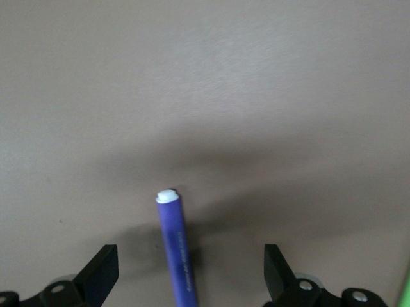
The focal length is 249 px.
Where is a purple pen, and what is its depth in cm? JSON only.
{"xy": [176, 249], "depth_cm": 16.6}
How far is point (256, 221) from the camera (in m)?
0.170
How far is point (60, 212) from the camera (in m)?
0.175
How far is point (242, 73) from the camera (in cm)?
15.0
